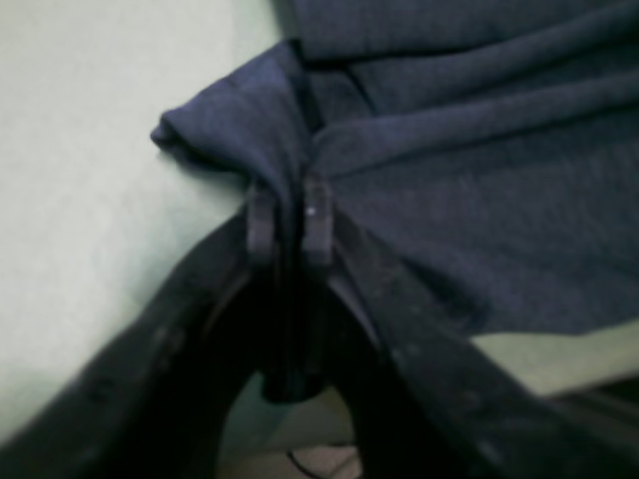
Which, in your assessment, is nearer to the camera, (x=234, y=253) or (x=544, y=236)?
(x=234, y=253)

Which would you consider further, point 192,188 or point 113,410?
point 192,188

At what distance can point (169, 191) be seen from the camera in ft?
0.399

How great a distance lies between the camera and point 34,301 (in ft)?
0.379

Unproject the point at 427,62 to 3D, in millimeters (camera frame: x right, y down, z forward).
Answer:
(30, -50, 132)

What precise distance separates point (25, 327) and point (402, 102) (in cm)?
11.8

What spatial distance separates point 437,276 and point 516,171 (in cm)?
4.1

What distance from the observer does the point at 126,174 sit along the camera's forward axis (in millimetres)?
120

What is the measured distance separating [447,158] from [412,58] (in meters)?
0.030

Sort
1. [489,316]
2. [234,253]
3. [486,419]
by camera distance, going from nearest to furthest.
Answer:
[486,419] < [234,253] < [489,316]

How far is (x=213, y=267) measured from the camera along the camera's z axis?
0.086 metres

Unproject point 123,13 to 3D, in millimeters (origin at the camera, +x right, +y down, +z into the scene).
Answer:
(-53, -61, 121)

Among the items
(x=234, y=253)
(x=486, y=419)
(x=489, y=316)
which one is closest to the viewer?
(x=486, y=419)

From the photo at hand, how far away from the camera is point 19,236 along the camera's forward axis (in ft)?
0.379

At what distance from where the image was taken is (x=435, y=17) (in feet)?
0.434

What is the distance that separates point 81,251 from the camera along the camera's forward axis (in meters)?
0.117

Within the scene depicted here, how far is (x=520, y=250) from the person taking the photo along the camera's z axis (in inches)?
5.19

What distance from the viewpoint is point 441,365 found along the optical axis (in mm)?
64

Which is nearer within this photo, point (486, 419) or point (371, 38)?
point (486, 419)

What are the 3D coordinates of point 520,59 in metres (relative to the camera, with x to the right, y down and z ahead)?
(0.057, -0.052, 0.135)

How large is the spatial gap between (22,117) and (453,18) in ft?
0.398

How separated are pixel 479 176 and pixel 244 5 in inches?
3.20

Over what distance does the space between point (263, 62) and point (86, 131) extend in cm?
5.0
